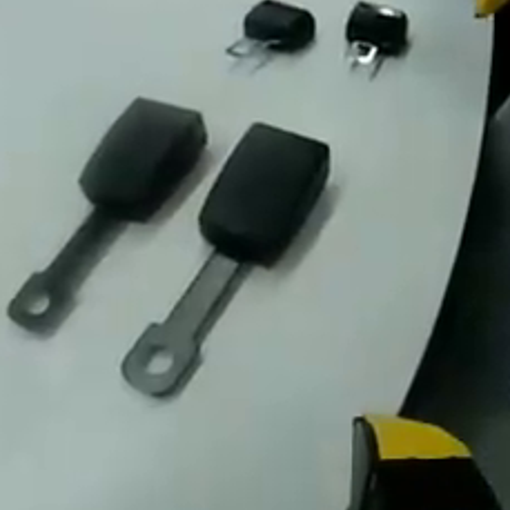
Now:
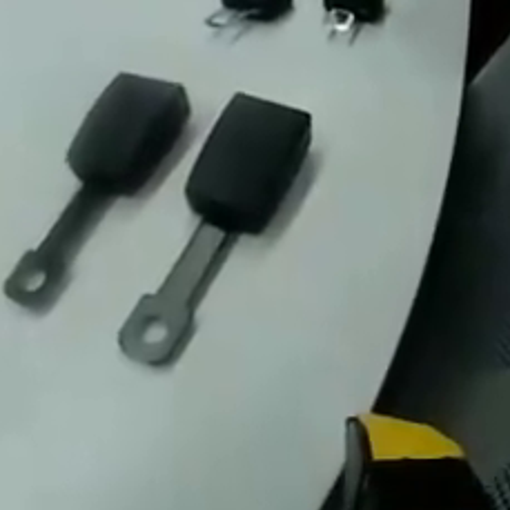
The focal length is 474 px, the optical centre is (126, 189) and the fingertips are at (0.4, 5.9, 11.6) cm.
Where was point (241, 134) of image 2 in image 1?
[258, 164]
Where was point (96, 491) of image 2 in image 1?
out of view
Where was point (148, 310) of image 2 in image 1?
[154, 340]
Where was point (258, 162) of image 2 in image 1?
[273, 193]
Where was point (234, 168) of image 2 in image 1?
[250, 198]
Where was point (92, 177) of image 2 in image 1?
[104, 201]
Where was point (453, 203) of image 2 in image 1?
[471, 241]
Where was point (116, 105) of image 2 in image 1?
[132, 131]
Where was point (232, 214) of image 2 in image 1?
[246, 245]
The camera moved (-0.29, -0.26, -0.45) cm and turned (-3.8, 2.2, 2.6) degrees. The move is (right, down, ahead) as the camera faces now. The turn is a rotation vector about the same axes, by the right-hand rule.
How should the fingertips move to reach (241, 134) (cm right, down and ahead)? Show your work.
In image 1: (258, 164)
Lens distortion: small
Corrected for the turn = (258, 164) rotated by (3.8, -2.2, -2.6) degrees = (237, 127)
Disparity in y = 127 - 134 = -7 px, too small to triangulate
Estimated depth ≈ 24.9 cm
Right of the camera ≈ 6.2 cm
Down from the camera ≈ -3.0 cm
Offset = (right, down, depth) - fingertips = (6.2, -3.0, 24.9) - (0.4, 5.9, 11.6) = (5.8, -8.9, 13.3) cm
Would the fingertips close on that exact spot? no
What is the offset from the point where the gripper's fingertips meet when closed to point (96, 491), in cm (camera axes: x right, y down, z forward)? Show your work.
In image 1: out of view, so can't triangulate
Estimated depth ≈ 17.5 cm
Right of the camera ≈ -1.3 cm
Down from the camera ≈ 13.0 cm
Offset = (right, down, depth) - fingertips = (-1.3, 13.0, 17.5) - (0.4, 5.9, 11.6) = (-1.7, 7.1, 5.9) cm
Would the fingertips close on that exact spot? no
